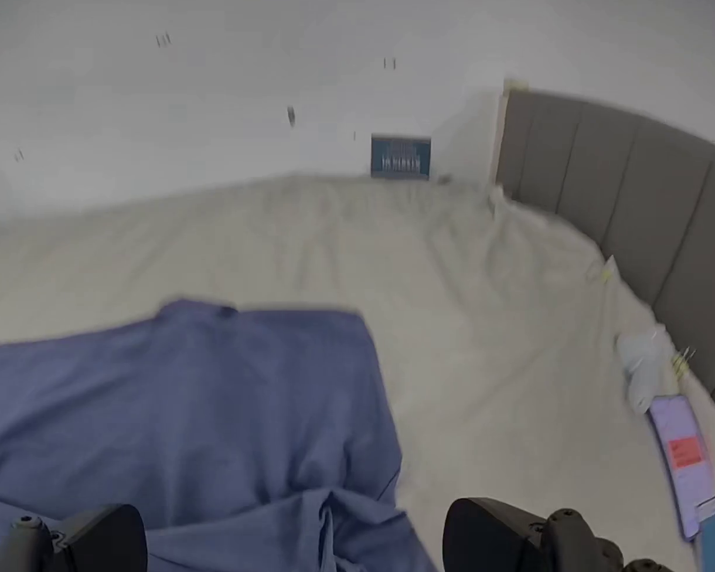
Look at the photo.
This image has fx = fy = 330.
Looking at this photo, is the shirt at pixel (336, 543) or the spot at (156, 437) farther from where the picture was taken? Use a full sentence.
Answer: Looking at the shirt at pixel (336, 543) and the spot at (156, 437), the one further back is the spot at (156, 437).
Looking at this photo, is the spot at (534, 204) or the spot at (516, 445) farther from where the picture was taken? Use a full sentence.
Answer: Looking at the spot at (534, 204) and the spot at (516, 445), the one further back is the spot at (534, 204).
Looking at this photo, is the spot at (119, 79) or the spot at (20, 447) farther from where the picture was taken? Use a full sentence.
Answer: Looking at the spot at (119, 79) and the spot at (20, 447), the one further back is the spot at (119, 79).
Looking at this photo, is the spot at (115, 375) or the spot at (176, 204) farther from where the picture was taken? Use a full sentence.
Answer: Looking at the spot at (115, 375) and the spot at (176, 204), the one further back is the spot at (176, 204).
How far would I have to move to get from the shirt at pixel (336, 543) to the spot at (534, 204) in a straight line? Reply in plain English.
Answer: Straight-line distance, the shirt at pixel (336, 543) to the spot at (534, 204): 779 mm.
